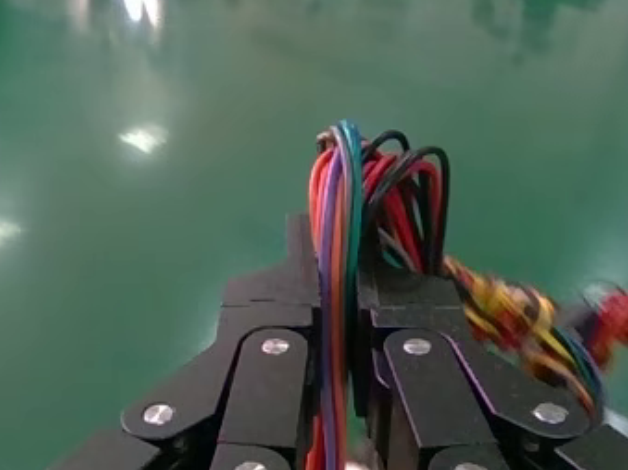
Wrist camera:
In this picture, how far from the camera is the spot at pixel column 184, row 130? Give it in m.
2.788 metres
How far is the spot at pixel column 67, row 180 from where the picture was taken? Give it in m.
2.425 metres
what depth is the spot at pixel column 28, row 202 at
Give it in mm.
2302 millimetres
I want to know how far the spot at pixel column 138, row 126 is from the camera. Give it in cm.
275.9 centimetres
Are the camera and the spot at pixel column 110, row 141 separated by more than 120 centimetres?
yes
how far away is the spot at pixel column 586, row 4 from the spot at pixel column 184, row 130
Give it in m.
2.811 metres
